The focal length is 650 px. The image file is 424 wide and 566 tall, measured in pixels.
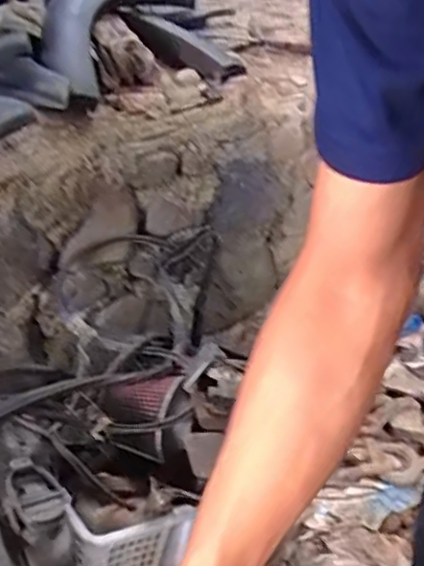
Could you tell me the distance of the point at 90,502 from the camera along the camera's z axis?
38.06 inches

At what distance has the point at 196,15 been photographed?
1.636m

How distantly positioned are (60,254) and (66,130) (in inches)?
8.93

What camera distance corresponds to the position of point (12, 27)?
49.10 inches

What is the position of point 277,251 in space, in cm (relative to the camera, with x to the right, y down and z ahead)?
(15.4, -7.2, 152.9)

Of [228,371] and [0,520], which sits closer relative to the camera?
[0,520]

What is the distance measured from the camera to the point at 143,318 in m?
1.358

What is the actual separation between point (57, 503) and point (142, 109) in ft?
2.627

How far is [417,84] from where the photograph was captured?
29.5 cm

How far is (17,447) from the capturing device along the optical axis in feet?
3.216

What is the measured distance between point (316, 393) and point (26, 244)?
882 millimetres

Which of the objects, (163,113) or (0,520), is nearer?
(0,520)

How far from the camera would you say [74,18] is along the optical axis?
52.56 inches

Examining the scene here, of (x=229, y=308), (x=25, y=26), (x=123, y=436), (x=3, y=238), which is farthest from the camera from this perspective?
(x=229, y=308)

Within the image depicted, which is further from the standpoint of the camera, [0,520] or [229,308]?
[229,308]

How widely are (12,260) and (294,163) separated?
640 millimetres

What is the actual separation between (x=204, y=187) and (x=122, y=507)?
65.2cm

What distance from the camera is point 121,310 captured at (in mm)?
1313

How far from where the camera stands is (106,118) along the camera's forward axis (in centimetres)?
127.0

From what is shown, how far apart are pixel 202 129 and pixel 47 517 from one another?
80.8cm

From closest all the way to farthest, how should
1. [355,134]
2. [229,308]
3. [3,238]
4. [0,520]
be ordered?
1. [355,134]
2. [0,520]
3. [3,238]
4. [229,308]

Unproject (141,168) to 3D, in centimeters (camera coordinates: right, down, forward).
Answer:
(-13.1, -21.3, 123.5)

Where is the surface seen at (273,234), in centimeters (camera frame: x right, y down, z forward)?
(14.1, -10.9, 148.7)
